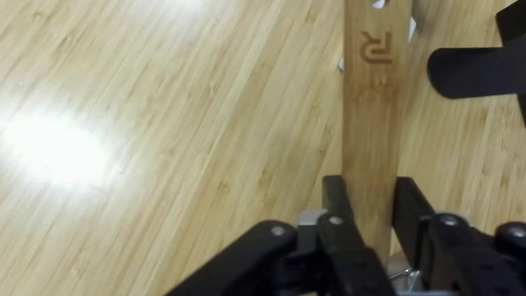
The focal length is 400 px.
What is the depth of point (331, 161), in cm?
30.3
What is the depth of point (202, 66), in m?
0.276
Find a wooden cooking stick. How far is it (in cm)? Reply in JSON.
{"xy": [376, 33], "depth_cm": 14.6}
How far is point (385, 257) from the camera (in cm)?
16.9
